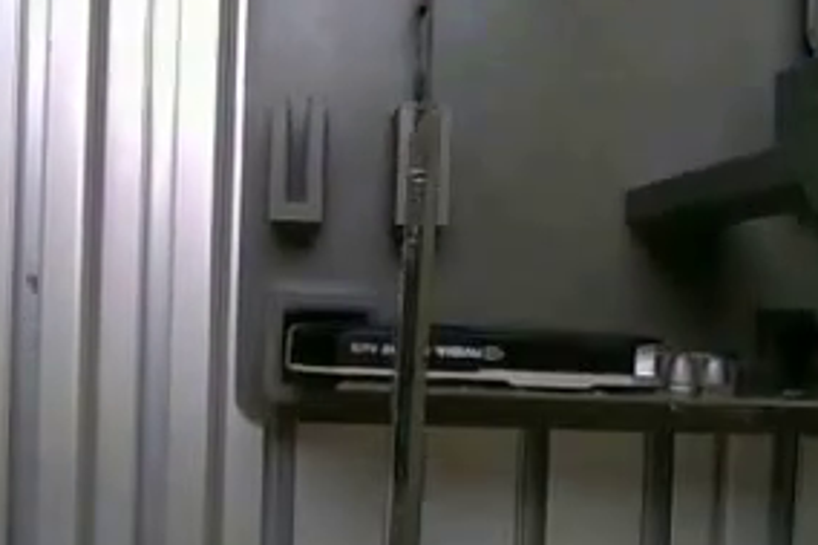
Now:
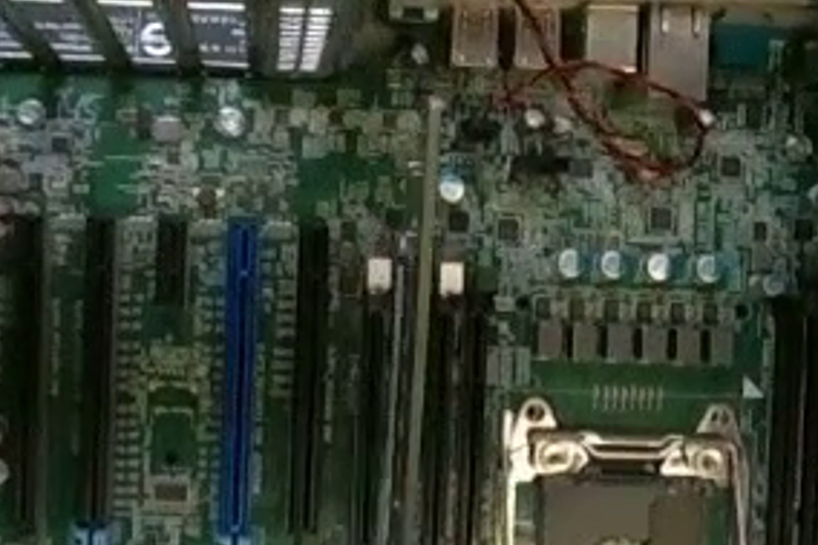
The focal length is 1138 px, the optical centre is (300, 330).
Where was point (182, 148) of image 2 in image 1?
out of view
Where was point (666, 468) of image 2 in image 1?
out of view
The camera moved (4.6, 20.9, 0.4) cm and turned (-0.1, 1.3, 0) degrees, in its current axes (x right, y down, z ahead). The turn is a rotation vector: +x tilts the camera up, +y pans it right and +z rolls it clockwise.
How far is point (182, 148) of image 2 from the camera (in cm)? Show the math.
In image 1: out of view, so can't triangulate
Depth by eye ~ 33.3 cm
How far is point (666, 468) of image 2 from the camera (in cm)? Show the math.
In image 1: out of view, so can't triangulate
Depth by eye ~ 33.9 cm
